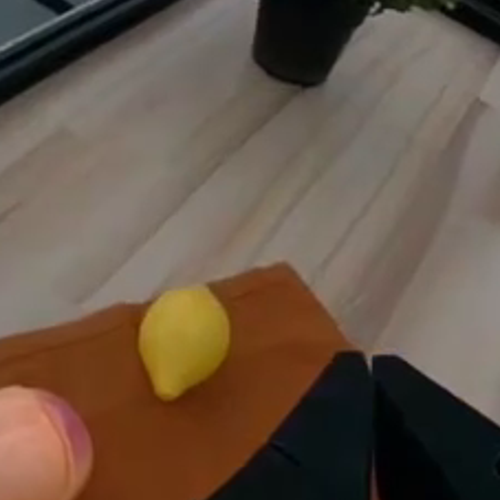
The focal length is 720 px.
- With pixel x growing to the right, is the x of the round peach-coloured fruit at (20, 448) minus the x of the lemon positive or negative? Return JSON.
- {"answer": "negative"}
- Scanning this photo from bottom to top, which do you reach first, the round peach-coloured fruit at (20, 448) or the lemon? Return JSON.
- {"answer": "the round peach-coloured fruit"}
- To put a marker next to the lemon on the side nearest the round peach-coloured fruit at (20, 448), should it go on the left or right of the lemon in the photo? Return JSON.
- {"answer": "left"}
